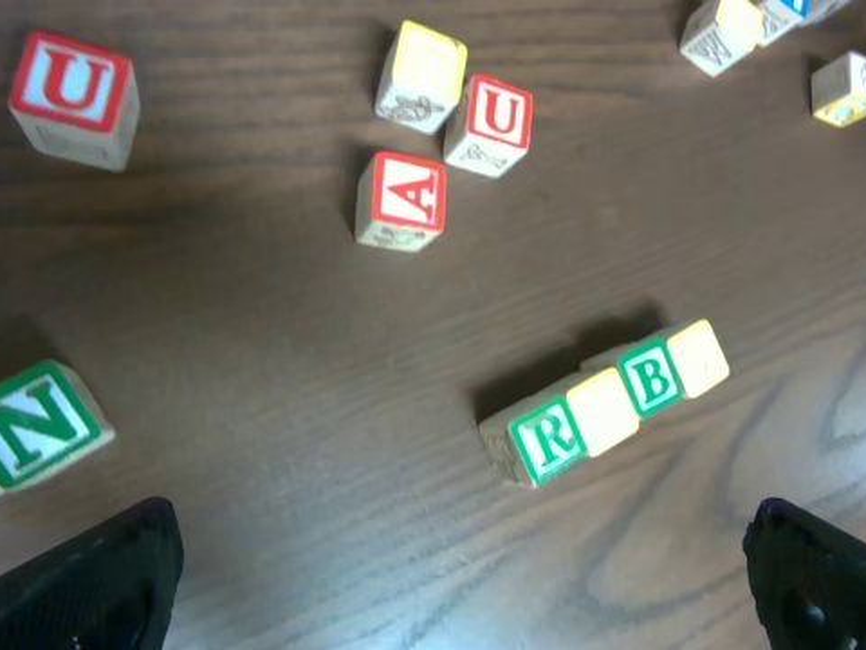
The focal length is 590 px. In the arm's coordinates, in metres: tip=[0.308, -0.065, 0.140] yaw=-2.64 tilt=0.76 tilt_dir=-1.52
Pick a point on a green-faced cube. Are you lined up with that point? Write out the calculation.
Green-faced cube: at (31, 425)
Spot straight below the gripper: (308, 485)
Offset right in the picture ≈ -0.087 m
Offset up in the picture ≈ 0.019 m
Picture right, in the arm's axes = (cos(yaw), sin(yaw)) = (cos(-2.64), sin(-2.64)) = (-0.877, -0.481)
Picture up, in the arm's axes = (-sin(yaw), cos(yaw)) = (0.481, -0.877)
Move = offset right × picture right + offset up × picture up = -0.087 × (-0.877, -0.481) + 0.019 × (0.481, -0.877) = (0.085, 0.025) m
Target = tip + move = (0.308, -0.065) + (0.085, 0.025) = (0.393, -0.040) m
Length of the move = √(0.085² + 0.025²) = 0.089 m
Lined up (within 0.02 m)? 0.089 ≥ 0.02, so no
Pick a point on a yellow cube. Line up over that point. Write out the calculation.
Yellow cube: at (848, 80)
Spot straight below the gripper: (308, 485)
Offset right in the picture ≈ 0.315 m
Offset up in the picture ≈ 0.245 m
Picture right, in the arm's axes = (cos(yaw), sin(yaw)) = (cos(-2.64), sin(-2.64)) = (-0.877, -0.481)
Picture up, in the arm's axes = (-sin(yaw), cos(yaw)) = (0.481, -0.877)
Move = offset right × picture right + offset up × picture up = 0.315 × (-0.877, -0.481) + 0.245 × (0.481, -0.877) = (-0.158, -0.366) m
Target = tip + move = (0.308, -0.065) + (-0.158, -0.366) = (0.150, -0.431) m
Length of the move = √((-0.158)² + (-0.366)²) = 0.399 m
Lined up to begin with (within 0.02 m)? 0.399 ≥ 0.02, so no
